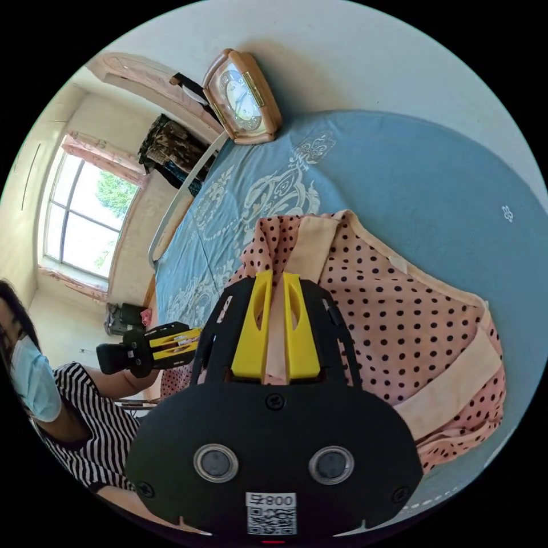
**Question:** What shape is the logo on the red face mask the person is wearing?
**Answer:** The person's face mask is light blue, not red.

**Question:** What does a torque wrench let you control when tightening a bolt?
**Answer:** The turning force applied

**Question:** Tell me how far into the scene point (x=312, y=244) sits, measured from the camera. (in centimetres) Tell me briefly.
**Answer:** About 21.3 centimetres.

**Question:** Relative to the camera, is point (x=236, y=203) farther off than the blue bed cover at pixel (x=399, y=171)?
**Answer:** Yes

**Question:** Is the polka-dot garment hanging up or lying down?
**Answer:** The polka-dot garment is lying down on the bed.

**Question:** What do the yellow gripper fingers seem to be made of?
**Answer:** Plastic

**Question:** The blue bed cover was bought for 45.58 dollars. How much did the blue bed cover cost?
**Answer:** The blue bed cover cost 45.58 dollars.

